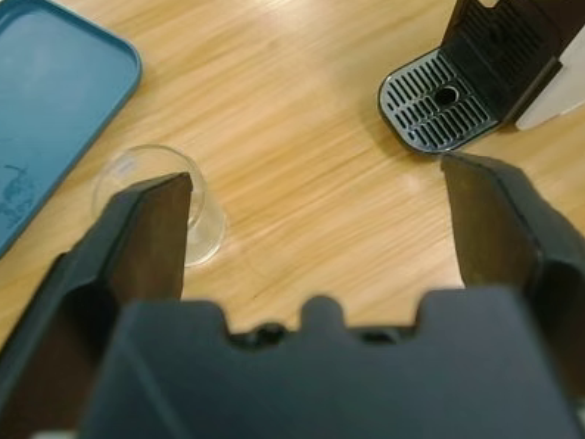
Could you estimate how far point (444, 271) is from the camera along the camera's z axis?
13.17 inches

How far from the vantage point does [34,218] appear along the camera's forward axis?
0.371 m

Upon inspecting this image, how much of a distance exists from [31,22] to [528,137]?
0.469m

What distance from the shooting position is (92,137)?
0.380 meters

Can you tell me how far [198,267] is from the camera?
0.352 meters

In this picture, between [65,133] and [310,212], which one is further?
[65,133]

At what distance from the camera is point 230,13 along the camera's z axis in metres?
0.414

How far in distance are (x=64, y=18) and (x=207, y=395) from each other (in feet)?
1.562

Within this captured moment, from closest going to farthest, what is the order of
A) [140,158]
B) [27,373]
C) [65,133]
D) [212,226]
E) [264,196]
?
[27,373]
[140,158]
[212,226]
[264,196]
[65,133]

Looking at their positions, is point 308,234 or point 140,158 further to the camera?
point 308,234

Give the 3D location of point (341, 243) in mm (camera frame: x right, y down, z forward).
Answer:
(39, 19, 347)

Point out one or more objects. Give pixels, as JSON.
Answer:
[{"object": "empty glass", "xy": [205, 230]}]

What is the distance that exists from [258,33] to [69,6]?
0.188 meters

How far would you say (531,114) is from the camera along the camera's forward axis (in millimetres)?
328

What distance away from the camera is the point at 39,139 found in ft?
1.280

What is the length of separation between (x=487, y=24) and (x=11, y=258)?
1.324 feet

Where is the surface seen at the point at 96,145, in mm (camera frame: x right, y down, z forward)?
(-170, -65, 386)

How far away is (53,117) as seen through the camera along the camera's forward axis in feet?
1.297
